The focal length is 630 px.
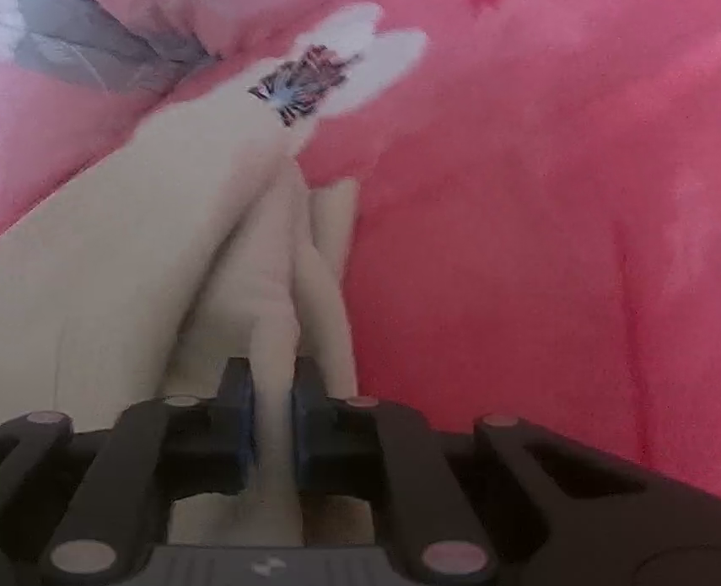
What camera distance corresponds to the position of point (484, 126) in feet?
0.851

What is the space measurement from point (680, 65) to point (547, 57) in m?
0.077

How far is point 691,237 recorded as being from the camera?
0.515 feet

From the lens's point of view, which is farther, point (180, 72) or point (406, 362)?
point (180, 72)

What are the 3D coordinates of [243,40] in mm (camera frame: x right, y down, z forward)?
(-107, -238, 555)

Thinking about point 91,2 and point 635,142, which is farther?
point 91,2

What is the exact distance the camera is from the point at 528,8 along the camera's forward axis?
32.2 cm

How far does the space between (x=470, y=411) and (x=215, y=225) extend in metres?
0.088

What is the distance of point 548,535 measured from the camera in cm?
6.4

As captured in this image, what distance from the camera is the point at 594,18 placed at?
0.274m

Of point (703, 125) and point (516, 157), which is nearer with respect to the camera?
point (703, 125)

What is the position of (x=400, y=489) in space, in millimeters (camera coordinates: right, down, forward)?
(5, 24, 74)

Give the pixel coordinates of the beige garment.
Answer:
(122, 257)

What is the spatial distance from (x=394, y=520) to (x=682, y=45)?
23.3 cm

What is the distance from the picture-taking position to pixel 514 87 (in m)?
0.270

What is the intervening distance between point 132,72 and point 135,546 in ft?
2.105

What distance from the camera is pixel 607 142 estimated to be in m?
0.205

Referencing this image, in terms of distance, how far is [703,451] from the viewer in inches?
4.63
